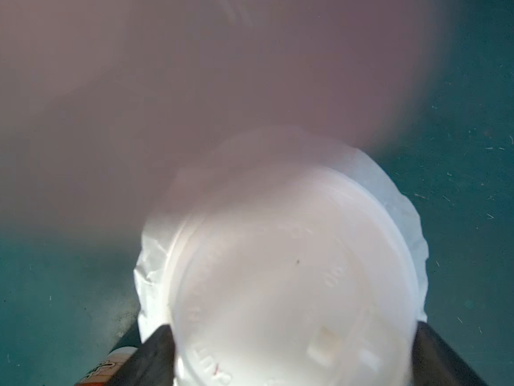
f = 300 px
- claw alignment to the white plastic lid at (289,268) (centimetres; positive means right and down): 0.1, -2.6
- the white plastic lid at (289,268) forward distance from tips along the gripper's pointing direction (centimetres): 0.7
